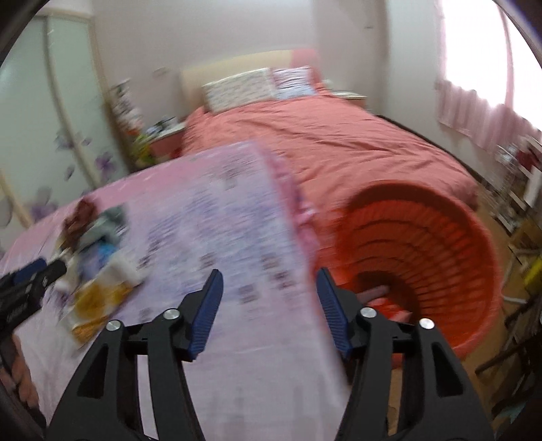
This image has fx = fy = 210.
[INFO] the orange basket @ (440, 237) distance from lens: 27 centimetres
[INFO] depth excess of the spot at (353, 107) over the spot at (321, 361): 133 centimetres
[INFO] point-to-point distance the spot at (186, 59)–the orange basket @ (440, 237): 240 centimetres
[INFO] the salmon cover @ (322, 136) depth estimate: 107 centimetres
[INFO] depth to the spot at (186, 59): 153 centimetres
[INFO] the spot at (193, 97)/the spot at (128, 323) closer to camera: The spot at (128, 323)
[INFO] depth of the spot at (271, 361): 14 centimetres
